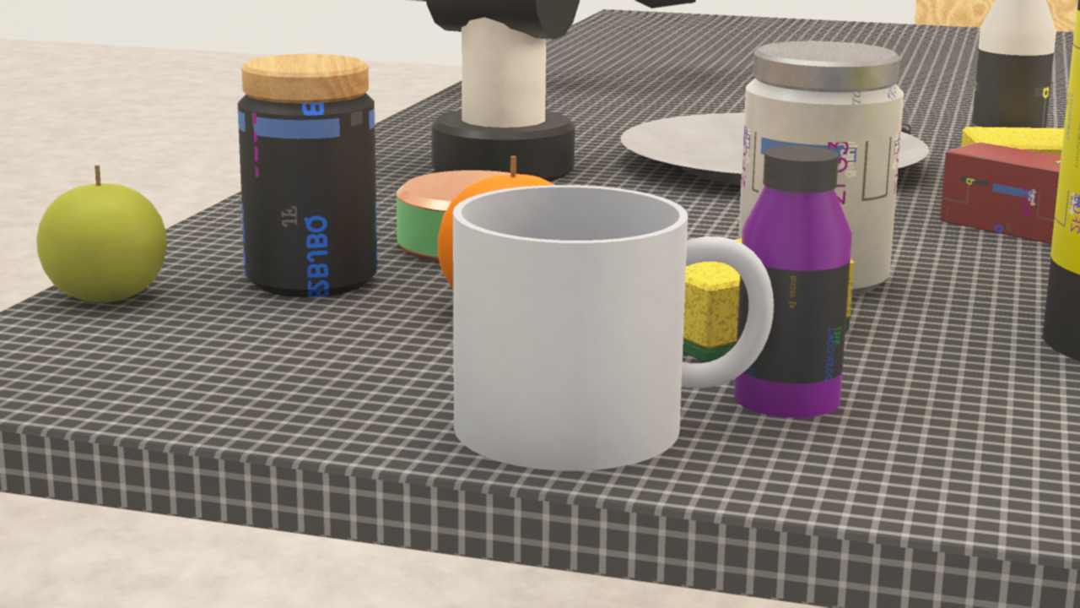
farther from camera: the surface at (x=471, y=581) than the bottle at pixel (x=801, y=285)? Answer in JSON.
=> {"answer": true}
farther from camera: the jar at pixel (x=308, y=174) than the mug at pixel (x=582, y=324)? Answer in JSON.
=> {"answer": true}
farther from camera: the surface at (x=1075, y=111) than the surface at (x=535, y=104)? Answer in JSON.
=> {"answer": false}
